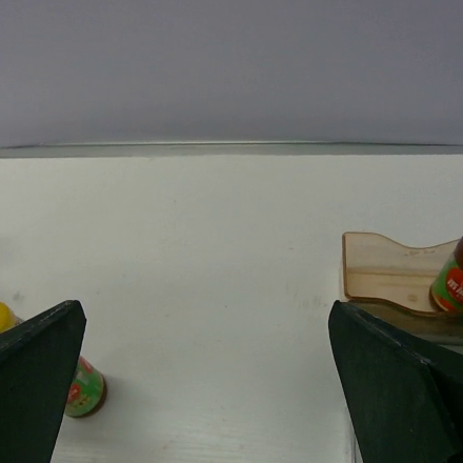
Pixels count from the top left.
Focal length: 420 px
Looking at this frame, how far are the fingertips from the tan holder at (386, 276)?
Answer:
0.377 meters
